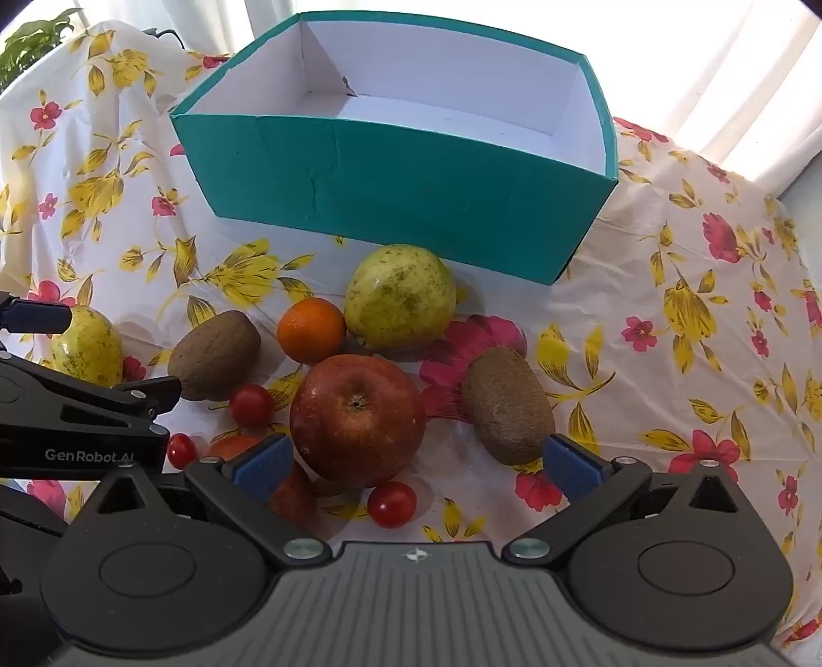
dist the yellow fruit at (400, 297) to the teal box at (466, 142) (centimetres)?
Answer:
That's roughly 8.8 centimetres.
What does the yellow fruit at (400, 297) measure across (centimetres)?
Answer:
Looks like 6.1 centimetres.
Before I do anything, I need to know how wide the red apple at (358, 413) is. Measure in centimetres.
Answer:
I'd say 6.5 centimetres.
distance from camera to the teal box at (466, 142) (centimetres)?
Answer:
I'd estimate 17.4 centimetres.
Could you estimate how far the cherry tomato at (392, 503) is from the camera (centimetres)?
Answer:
Approximately 18.9 centimetres.
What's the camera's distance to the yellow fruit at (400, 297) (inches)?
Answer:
It's 7.8 inches away.
